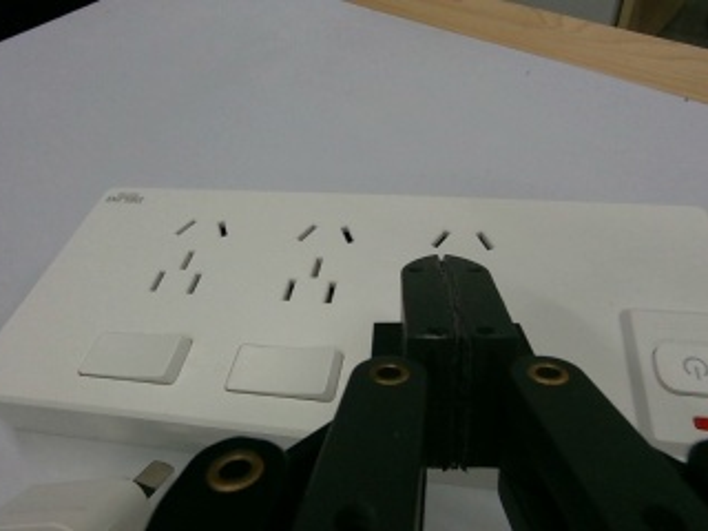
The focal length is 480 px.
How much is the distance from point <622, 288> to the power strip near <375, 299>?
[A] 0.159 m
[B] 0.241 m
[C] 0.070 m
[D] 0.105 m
C
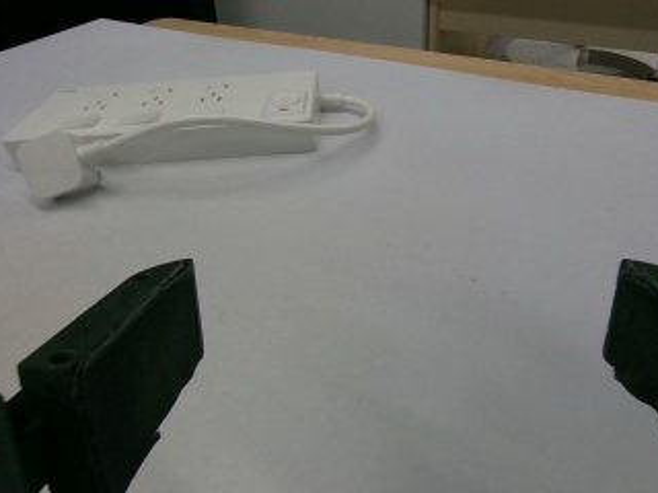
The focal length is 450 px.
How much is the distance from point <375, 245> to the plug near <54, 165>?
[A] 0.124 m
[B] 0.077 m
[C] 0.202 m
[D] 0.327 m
C
